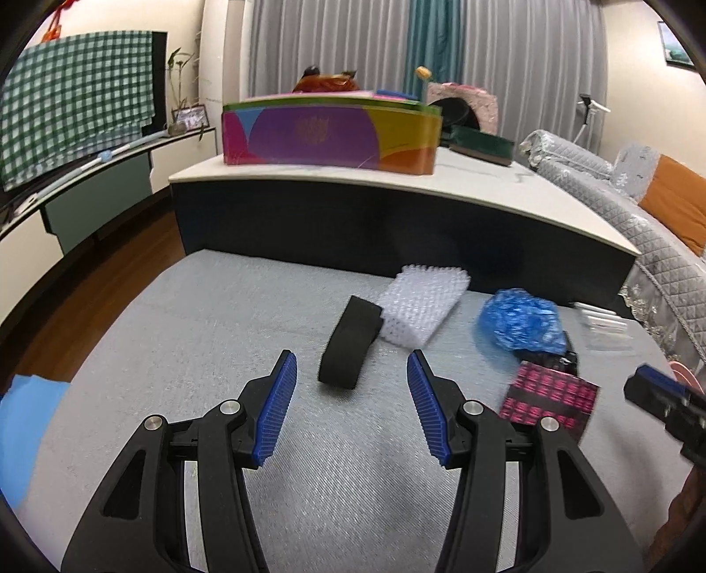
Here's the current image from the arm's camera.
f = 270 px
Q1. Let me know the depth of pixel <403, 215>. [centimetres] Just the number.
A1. 23.4

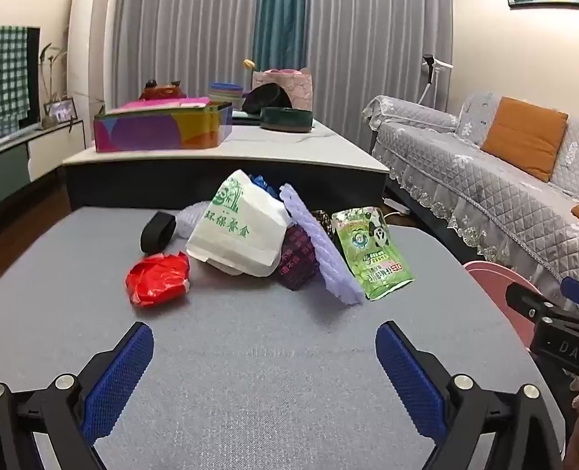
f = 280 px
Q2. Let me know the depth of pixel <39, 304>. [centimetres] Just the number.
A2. 21.6

